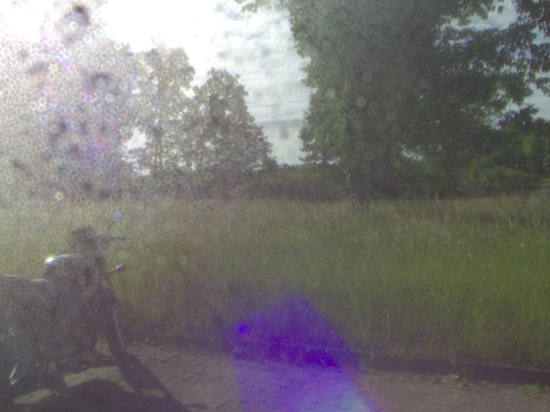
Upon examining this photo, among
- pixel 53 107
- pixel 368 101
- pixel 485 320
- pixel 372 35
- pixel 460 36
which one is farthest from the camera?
pixel 53 107

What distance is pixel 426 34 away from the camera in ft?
69.8

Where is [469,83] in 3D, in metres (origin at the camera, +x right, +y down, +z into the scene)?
(6.63, -4.11, 25.86)

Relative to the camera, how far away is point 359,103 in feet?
70.2

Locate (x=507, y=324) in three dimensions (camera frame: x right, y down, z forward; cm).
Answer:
(192, 96, 637)

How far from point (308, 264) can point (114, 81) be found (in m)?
52.7

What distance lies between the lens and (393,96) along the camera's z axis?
21.3 m

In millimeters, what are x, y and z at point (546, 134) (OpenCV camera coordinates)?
(10132, -2658, 28776)

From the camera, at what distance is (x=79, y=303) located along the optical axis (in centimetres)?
545

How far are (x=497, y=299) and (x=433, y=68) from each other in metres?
16.3

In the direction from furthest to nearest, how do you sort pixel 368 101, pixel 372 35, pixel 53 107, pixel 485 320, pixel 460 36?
pixel 53 107 > pixel 460 36 > pixel 368 101 > pixel 372 35 > pixel 485 320

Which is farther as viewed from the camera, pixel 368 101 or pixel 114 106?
pixel 114 106

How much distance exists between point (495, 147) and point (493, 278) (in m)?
19.6

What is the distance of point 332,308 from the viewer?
270 inches

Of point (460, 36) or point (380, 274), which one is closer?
point (380, 274)

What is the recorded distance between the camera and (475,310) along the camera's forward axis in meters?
6.64

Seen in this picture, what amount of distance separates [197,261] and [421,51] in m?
15.4

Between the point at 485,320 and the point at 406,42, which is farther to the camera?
the point at 406,42

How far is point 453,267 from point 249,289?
207 cm

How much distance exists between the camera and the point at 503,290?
6.83m

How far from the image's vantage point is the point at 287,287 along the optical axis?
23.5 feet

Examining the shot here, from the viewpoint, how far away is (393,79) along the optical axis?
2164 centimetres

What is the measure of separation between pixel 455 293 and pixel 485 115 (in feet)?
62.8
